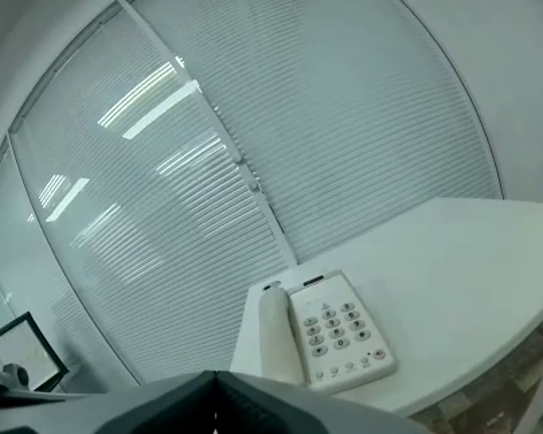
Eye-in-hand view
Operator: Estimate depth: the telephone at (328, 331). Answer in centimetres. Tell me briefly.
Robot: The camera is separated from the telephone at (328, 331) by 25.2 cm.
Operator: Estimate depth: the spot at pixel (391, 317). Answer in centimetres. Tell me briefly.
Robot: The camera is separated from the spot at pixel (391, 317) by 29.4 cm.
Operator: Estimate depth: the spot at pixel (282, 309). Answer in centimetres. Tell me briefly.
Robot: The camera is separated from the spot at pixel (282, 309) by 29.8 cm.
